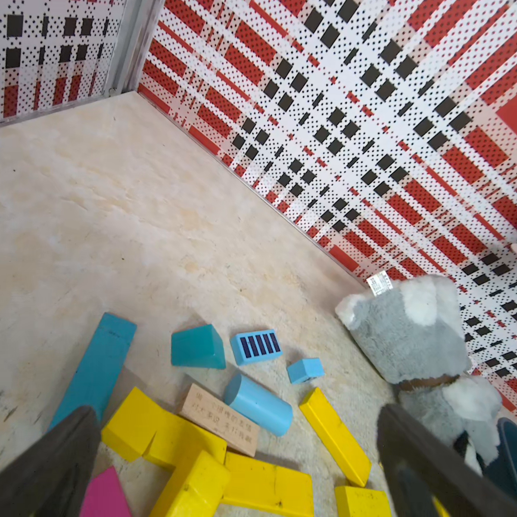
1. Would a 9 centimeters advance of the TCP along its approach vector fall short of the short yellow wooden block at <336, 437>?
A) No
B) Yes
B
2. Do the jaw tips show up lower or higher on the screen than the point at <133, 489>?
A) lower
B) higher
B
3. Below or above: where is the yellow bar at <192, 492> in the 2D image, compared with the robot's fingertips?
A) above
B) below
B
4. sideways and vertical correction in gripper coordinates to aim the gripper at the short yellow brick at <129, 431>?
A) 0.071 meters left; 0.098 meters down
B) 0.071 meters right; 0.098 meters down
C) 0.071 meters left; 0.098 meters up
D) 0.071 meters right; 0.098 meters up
A
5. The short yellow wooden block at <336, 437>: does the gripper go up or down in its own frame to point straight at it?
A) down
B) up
A
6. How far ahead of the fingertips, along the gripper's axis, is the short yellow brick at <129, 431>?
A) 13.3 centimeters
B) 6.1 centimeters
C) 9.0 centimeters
B
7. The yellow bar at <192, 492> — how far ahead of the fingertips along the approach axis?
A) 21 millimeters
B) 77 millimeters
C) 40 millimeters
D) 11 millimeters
C
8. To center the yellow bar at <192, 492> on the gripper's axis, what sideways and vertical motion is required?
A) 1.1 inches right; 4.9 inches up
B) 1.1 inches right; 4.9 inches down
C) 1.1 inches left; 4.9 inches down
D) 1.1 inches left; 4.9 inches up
C
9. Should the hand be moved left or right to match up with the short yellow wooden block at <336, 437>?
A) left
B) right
B
